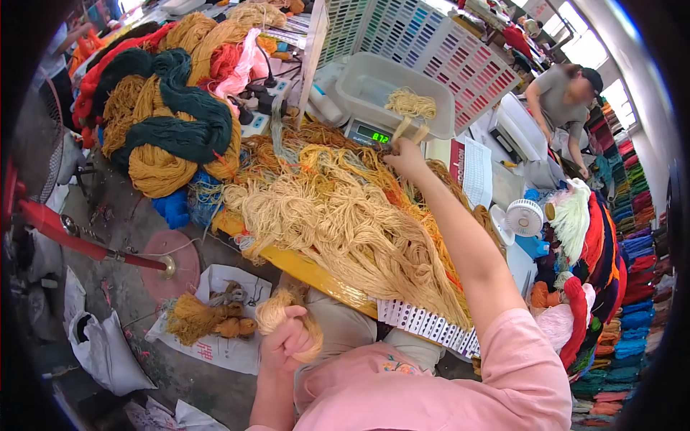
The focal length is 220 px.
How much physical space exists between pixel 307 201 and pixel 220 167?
17.8cm

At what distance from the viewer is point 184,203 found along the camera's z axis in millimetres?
390

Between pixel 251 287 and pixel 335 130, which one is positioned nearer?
pixel 335 130

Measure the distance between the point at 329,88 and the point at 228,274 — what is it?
0.87 metres

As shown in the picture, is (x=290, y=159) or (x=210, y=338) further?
(x=210, y=338)

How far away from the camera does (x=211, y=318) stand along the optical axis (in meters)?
0.76

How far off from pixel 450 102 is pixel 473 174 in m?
0.21

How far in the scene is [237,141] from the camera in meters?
0.37

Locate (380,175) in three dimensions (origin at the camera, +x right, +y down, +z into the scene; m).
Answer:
(0.083, -0.089, 0.464)

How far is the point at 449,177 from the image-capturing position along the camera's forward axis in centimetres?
53.6

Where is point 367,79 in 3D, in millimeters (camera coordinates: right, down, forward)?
(70, -369, 514)

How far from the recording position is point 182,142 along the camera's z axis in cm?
29.6

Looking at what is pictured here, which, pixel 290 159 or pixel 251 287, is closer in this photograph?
pixel 290 159

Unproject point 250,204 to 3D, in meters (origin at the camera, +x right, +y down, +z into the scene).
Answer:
(-0.180, -0.024, 0.417)

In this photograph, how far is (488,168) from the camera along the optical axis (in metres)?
0.55

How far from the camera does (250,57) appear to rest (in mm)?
423

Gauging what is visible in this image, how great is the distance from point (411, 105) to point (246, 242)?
1.664ft

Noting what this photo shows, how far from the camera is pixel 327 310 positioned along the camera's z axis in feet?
1.68

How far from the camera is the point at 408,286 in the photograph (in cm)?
44.0

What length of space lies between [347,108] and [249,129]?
0.766 feet

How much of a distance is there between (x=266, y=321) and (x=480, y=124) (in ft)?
2.85
